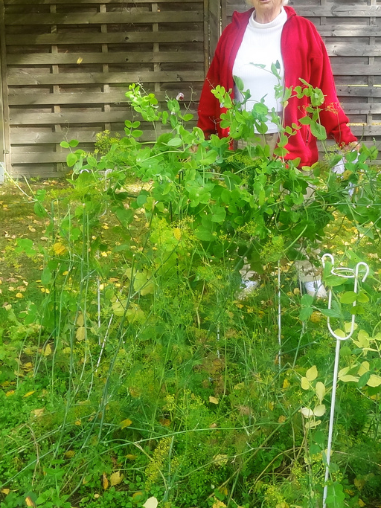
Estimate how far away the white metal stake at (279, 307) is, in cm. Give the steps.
Edges: (279, 261), (278, 367)
True size ≈ 35.2 cm
Apparent size = √((279 - 278)² + (367 - 261)²) = 106 px
Focal length ≈ 670 px
Distance from the camera = focal length × true size / apparent size = 670 × 35.2 / 106 = 222.5 cm
